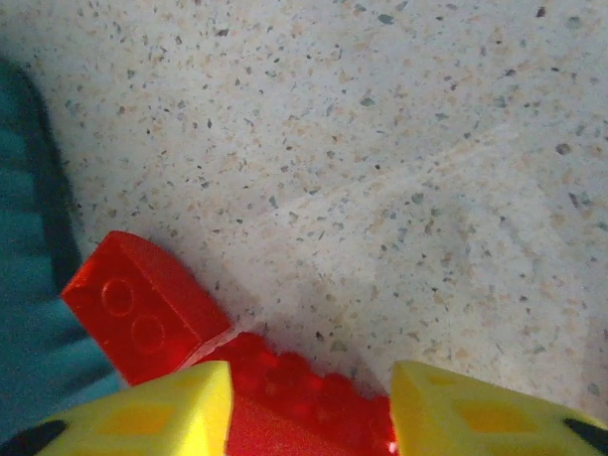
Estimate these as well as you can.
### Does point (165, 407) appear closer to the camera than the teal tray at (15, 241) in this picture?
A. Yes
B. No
A

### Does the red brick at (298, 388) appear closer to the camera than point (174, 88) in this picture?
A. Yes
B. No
A

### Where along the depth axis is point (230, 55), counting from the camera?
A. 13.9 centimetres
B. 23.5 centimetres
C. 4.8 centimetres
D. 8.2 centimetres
A

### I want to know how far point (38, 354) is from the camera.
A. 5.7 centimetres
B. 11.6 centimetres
B

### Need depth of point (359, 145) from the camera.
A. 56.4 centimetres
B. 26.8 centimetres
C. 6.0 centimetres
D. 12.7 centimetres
D

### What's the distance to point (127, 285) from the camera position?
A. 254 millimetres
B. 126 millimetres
B

